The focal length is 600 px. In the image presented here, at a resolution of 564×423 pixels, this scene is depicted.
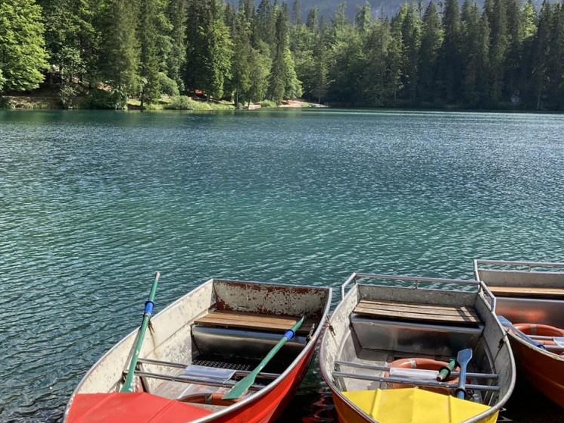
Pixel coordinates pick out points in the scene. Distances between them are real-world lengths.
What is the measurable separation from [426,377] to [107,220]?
1752cm

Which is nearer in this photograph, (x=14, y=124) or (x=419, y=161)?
(x=419, y=161)

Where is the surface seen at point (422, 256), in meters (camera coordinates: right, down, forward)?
(5.09, 1.60, 22.99)

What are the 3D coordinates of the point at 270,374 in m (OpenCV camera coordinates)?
(-0.25, 2.97, 11.28)

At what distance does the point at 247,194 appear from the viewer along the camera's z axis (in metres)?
33.1

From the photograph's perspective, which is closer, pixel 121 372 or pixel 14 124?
pixel 121 372

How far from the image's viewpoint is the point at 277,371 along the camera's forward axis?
12.3m

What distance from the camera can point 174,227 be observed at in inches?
981

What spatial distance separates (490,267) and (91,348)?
36.1ft

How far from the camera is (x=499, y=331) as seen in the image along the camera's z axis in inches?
490

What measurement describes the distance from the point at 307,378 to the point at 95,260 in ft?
32.8

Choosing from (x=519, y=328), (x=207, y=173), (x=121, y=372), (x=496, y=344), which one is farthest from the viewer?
(x=207, y=173)

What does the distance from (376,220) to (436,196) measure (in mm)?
8071

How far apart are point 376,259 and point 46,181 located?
20439 millimetres

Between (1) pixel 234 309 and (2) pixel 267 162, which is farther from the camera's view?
(2) pixel 267 162

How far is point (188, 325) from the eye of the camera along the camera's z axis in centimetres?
1287

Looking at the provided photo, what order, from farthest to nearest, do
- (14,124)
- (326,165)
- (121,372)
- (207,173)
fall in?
(14,124) → (326,165) → (207,173) → (121,372)

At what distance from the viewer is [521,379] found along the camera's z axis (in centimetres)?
1293

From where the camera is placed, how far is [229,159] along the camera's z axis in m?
46.4

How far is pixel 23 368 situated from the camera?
12276mm

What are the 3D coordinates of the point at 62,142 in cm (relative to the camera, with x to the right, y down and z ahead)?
(-1946, -612, 5058)

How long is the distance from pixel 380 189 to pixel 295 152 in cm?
1784

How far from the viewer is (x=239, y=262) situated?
20.9 metres
